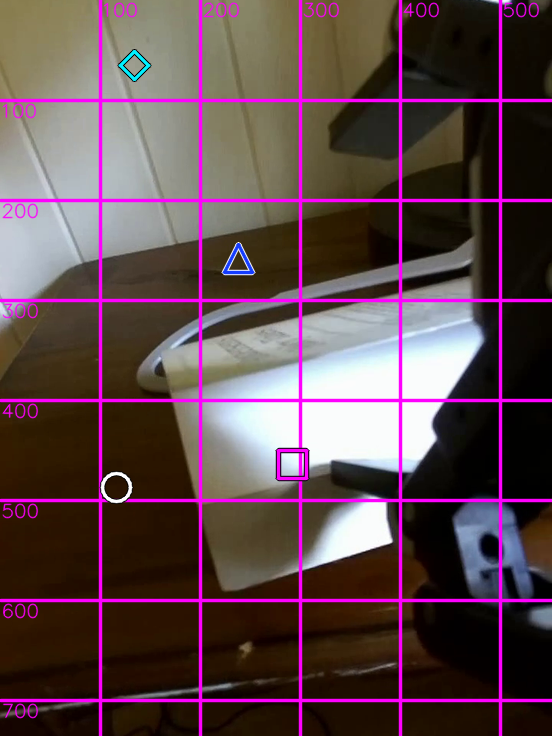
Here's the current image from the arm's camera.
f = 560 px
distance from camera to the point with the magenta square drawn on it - 15 cm
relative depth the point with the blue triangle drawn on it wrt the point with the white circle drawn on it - 19 cm
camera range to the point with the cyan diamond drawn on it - 42 cm
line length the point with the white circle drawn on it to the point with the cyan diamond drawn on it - 32 cm
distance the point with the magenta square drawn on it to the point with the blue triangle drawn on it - 29 cm
